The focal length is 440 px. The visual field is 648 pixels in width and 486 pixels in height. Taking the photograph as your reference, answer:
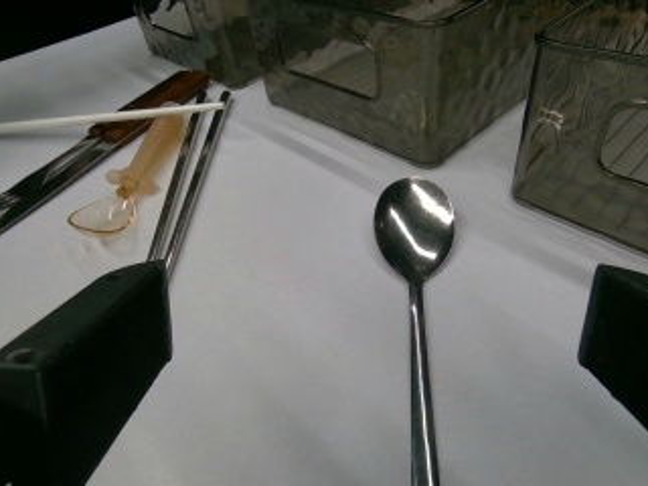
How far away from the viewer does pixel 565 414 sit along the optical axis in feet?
0.456

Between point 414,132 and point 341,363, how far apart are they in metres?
0.128

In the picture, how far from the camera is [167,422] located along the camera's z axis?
0.156m

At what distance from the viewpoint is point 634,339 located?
75mm

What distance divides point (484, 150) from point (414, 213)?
78 millimetres

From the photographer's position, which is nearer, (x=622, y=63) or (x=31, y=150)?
(x=622, y=63)

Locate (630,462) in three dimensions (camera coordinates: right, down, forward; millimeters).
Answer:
(90, 65, 127)

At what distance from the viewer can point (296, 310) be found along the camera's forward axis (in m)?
0.184

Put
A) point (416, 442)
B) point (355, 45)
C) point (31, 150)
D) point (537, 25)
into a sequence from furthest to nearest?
point (31, 150)
point (537, 25)
point (355, 45)
point (416, 442)

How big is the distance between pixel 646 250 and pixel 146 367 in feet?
0.631

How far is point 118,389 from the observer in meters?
0.075

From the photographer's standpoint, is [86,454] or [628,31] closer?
[86,454]

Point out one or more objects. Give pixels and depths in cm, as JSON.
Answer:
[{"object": "spoon", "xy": [416, 229], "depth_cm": 19.4}]

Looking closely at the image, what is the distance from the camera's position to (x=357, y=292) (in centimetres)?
18.6

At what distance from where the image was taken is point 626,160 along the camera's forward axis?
21.6 centimetres

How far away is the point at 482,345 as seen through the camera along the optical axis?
160 millimetres

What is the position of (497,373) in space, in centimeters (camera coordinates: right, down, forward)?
(6.0, 4.6, 15.2)

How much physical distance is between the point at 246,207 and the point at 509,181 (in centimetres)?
13.8
